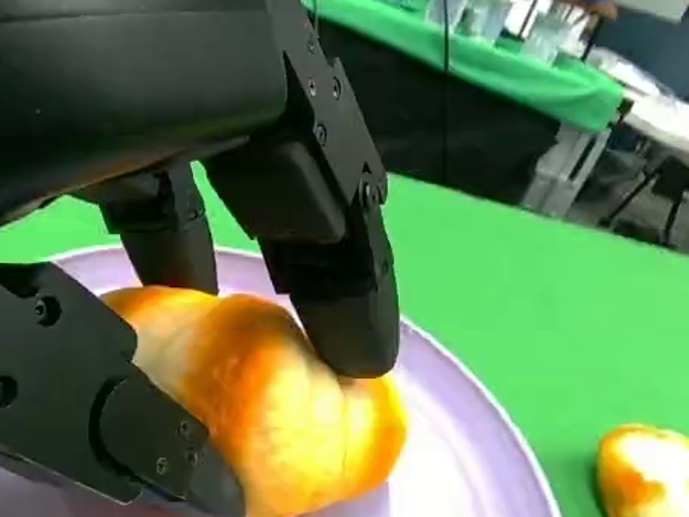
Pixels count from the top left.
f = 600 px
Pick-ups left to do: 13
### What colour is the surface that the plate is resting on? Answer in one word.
Green

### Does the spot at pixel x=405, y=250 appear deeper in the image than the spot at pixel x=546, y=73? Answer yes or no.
No.

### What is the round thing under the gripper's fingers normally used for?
A plate is normally used for holding or serving food.

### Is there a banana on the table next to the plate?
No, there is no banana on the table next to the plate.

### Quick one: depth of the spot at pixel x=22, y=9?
That's 57mm.

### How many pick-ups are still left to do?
There are 13 pick-ups left to do.

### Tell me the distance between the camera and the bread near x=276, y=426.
The camera is 129mm from the bread near x=276, y=426.

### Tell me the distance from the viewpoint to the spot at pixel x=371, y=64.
Maybe 807mm.

